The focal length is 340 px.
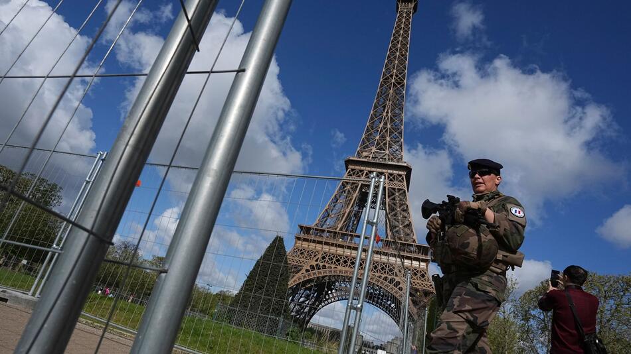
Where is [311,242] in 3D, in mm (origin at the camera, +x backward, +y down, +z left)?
(-22969, 4368, 244)

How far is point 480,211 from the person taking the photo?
2.51 metres

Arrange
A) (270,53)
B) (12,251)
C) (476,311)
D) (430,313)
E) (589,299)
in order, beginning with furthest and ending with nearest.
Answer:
(430,313) > (12,251) > (589,299) > (476,311) > (270,53)

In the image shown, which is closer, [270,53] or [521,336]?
[270,53]

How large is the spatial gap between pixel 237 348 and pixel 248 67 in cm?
465

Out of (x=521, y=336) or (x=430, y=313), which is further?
(x=430, y=313)

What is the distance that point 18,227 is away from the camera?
5902 millimetres

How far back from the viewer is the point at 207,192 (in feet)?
4.03

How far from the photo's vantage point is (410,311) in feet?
19.1

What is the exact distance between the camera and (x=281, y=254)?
445 centimetres

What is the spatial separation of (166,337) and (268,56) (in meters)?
1.12

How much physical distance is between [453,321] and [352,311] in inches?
54.5

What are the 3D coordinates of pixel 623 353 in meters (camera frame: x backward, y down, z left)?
(-13.22, 6.80, -11.83)

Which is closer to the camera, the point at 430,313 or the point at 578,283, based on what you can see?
the point at 578,283

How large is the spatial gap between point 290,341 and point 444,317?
10.0ft

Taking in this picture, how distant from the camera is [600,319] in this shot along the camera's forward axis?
46.8 feet

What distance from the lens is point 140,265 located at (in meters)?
1.26

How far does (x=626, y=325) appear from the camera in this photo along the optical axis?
13.5 meters

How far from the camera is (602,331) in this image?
45.8 feet

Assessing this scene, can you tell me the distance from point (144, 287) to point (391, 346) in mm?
3754

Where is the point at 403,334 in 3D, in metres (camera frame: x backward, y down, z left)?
(-5.08, 2.33, -1.30)

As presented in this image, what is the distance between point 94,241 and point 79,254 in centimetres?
5

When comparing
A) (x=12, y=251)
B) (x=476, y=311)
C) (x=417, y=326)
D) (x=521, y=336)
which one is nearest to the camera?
(x=476, y=311)
